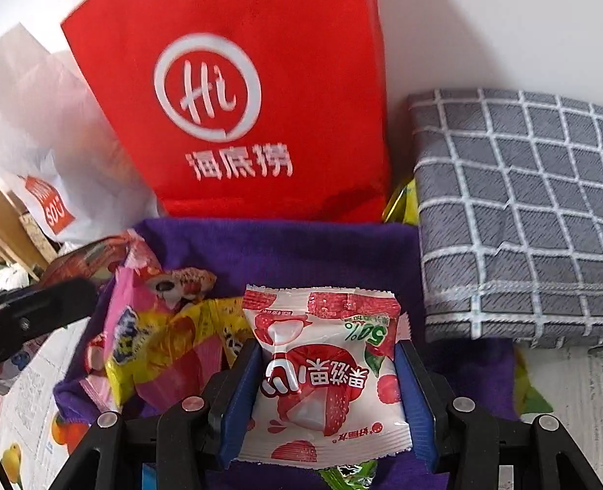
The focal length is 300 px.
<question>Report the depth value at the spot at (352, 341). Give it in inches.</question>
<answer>4.0</answer>
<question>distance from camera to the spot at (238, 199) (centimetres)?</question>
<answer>25.9</answer>
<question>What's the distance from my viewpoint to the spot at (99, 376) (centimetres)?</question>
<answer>19.4</answer>
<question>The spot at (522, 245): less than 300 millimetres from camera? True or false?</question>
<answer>true</answer>
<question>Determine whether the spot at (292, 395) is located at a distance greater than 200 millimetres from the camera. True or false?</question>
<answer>false</answer>
